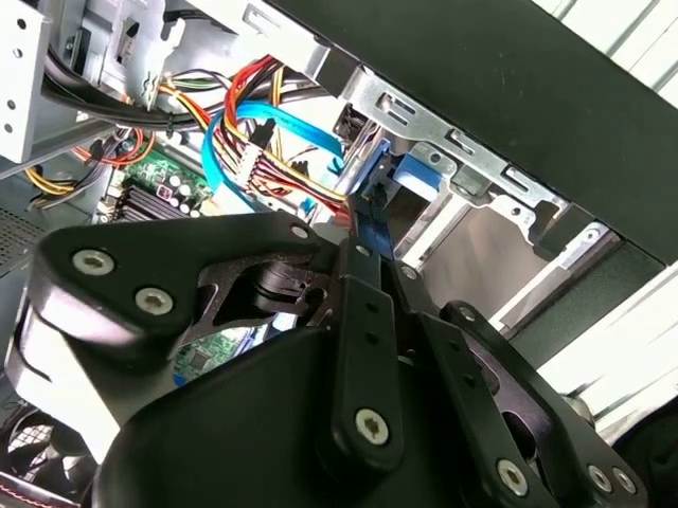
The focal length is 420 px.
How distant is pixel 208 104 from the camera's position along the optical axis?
11.55 inches

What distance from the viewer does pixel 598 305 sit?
0.149 metres

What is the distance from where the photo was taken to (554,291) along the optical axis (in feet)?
0.501

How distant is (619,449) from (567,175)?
30.12 inches

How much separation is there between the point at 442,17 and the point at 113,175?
0.299 m

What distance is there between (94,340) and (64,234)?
0.066 ft

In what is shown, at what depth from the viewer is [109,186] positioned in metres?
0.315

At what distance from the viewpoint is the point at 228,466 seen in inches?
2.23

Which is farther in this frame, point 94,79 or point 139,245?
point 94,79

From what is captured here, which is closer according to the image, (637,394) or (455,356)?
(455,356)

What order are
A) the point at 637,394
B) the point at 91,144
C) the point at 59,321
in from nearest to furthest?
the point at 59,321, the point at 91,144, the point at 637,394

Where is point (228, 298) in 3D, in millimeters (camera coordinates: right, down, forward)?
(-28, 12, 106)

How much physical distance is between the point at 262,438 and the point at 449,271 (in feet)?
0.814

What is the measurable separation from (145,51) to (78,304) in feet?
0.743

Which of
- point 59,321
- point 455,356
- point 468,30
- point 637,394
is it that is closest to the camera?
point 59,321

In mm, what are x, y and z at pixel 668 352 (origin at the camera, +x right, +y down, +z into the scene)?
(291, 89, 364)

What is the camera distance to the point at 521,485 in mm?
67

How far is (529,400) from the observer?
0.324ft

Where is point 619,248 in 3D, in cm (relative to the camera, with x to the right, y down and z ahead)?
(9.4, -0.1, 13.8)

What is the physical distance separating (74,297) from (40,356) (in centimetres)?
1.7

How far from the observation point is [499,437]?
0.245ft

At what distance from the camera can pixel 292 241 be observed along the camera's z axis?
0.108 m

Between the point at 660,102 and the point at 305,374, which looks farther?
the point at 660,102
